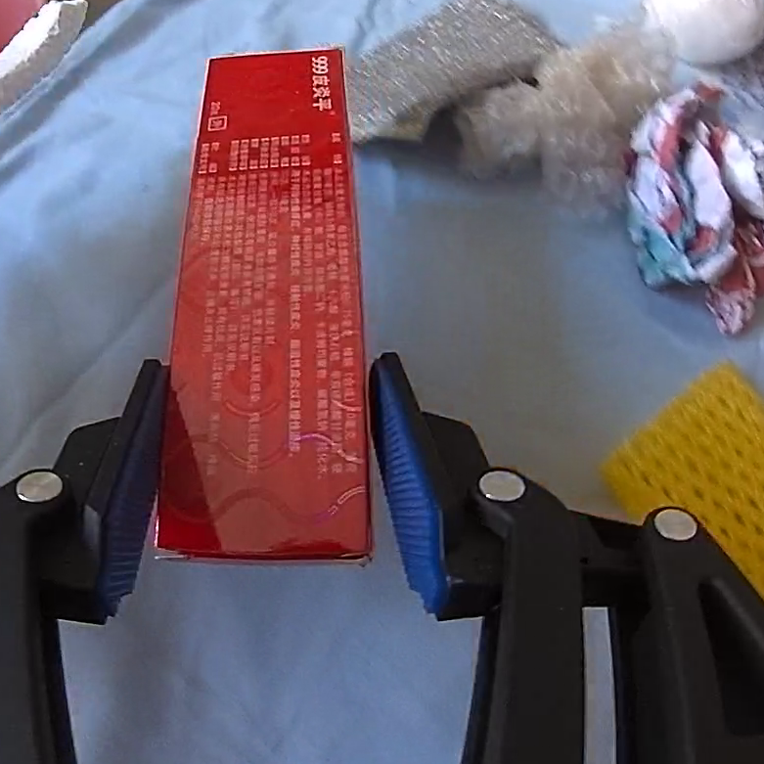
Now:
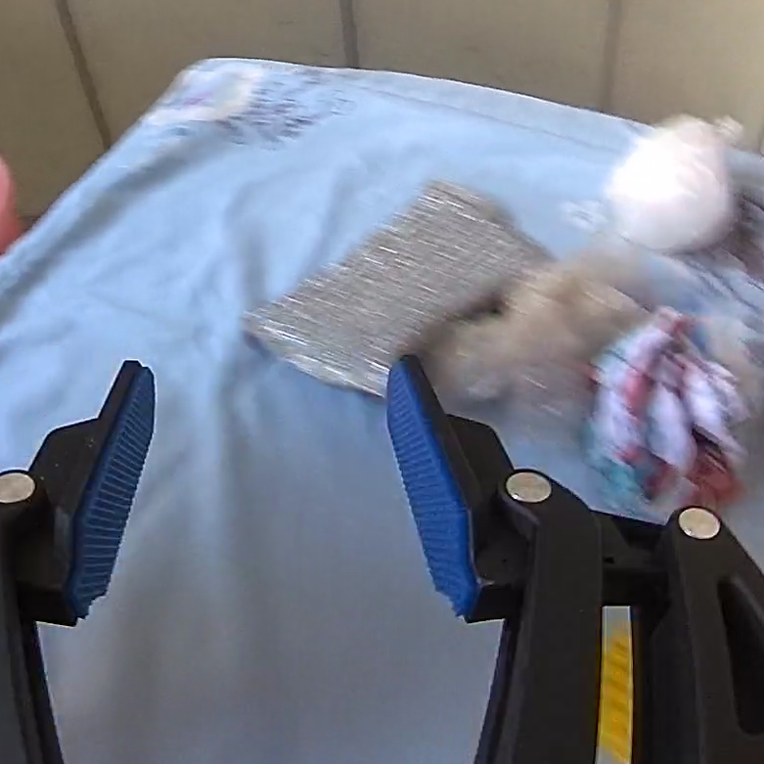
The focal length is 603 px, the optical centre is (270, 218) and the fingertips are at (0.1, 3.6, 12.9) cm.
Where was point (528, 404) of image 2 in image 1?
[564, 165]
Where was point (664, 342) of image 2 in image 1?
[701, 106]
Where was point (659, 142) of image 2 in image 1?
out of view
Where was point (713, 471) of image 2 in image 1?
[753, 250]
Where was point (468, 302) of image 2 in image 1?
[500, 75]
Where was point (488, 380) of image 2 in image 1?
[522, 139]
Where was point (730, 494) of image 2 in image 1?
out of view
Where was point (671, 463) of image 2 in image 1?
[711, 226]
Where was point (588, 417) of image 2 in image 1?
[625, 186]
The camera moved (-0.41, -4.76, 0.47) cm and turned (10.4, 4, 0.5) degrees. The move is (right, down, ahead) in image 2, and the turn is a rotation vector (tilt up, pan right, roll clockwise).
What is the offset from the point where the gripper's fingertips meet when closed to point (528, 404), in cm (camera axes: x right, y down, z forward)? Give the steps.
Match in image 1: (564, 165)
Lens distortion: too large to triangulate
Depth: about 18.5 cm
Right of the camera: about 8.8 cm
Down from the camera: about 6.3 cm
From the fingertips = (right, down, depth) - fingertips = (8.8, 6.3, 18.5) - (0.1, 3.6, 12.9) = (8.7, 2.7, 5.6) cm
Would closing now pinch that exact spot? no
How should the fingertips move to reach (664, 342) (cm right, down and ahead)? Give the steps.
Match in image 1: (701, 106)
Lens distortion: too large to triangulate
Depth: about 15.8 cm
Right of the camera: about 12.5 cm
Down from the camera: about 3.9 cm
From the fingertips = (right, down, depth) - fingertips = (12.5, 3.9, 15.8) - (0.1, 3.6, 12.9) = (12.4, 0.3, 2.9) cm
Would closing now pinch that exact spot? no
